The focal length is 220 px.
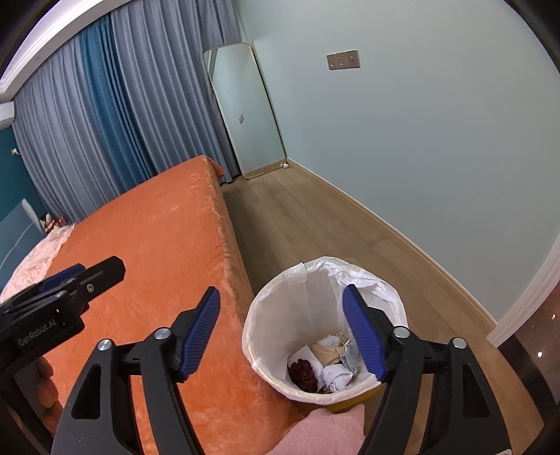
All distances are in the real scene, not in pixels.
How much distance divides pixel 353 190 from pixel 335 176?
0.696ft

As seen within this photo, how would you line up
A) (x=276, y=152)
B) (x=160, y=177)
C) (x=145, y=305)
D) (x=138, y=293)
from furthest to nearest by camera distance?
(x=276, y=152) → (x=160, y=177) → (x=138, y=293) → (x=145, y=305)

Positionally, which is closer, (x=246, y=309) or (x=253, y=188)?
(x=246, y=309)

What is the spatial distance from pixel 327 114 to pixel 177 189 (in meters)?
0.978

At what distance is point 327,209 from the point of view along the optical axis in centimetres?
143.5

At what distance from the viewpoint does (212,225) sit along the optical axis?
0.687 m

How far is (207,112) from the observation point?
1710mm

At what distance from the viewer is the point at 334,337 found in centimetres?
46.9

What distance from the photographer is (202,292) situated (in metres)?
0.451

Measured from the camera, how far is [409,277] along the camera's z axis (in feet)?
2.907

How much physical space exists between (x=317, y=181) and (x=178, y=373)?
173.4 centimetres

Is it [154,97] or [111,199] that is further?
[111,199]

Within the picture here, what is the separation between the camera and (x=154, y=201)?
1003 millimetres

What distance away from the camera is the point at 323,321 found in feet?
1.566

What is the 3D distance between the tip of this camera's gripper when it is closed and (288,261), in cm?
102.6

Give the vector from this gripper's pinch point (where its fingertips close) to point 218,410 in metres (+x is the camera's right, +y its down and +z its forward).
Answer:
(-0.099, 0.234, 0.115)

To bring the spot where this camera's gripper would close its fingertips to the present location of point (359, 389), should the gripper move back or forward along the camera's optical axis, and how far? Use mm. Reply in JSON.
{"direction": "forward", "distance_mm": 85}

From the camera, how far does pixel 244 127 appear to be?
1.954 m

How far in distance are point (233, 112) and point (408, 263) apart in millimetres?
1951

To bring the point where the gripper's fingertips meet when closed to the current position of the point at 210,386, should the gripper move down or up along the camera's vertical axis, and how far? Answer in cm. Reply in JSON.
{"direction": "down", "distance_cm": 21.0}

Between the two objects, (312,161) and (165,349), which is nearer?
(165,349)

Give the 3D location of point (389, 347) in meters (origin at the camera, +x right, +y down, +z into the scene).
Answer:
(0.047, 0.049, 0.077)

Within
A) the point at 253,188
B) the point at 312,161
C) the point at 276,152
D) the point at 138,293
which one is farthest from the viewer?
the point at 276,152

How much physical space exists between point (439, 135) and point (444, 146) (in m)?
0.045

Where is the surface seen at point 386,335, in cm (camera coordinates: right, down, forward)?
(4.7, 4.5, 8.2)

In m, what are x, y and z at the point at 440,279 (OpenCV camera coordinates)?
(0.734, 0.205, 0.794)

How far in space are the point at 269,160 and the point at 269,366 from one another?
217.1 cm
